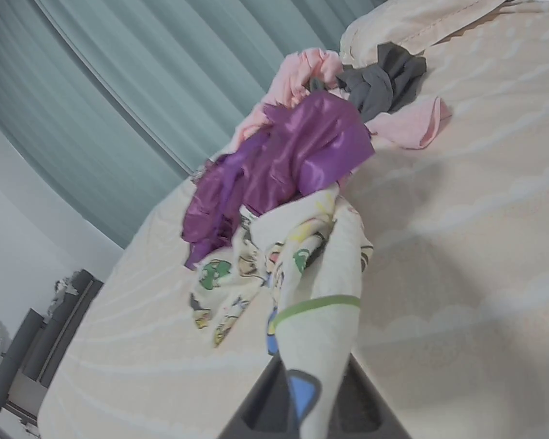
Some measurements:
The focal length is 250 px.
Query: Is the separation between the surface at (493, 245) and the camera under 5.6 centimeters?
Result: no
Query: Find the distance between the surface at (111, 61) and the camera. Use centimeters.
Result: 131.1
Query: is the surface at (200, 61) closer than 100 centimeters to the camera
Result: no
